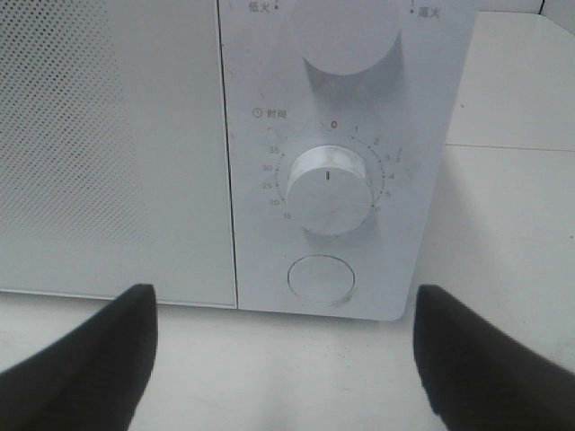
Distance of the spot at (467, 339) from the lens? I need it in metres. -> 0.093 metres.
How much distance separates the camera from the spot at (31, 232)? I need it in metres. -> 0.240 metres.
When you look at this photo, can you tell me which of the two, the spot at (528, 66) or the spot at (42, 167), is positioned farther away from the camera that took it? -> The spot at (528, 66).
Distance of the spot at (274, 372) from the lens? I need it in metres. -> 0.245 metres.
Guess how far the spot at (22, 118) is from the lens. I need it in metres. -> 0.202 metres.
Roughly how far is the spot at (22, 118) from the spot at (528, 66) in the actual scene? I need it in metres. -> 0.685 metres.
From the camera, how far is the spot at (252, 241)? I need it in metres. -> 0.230 metres.
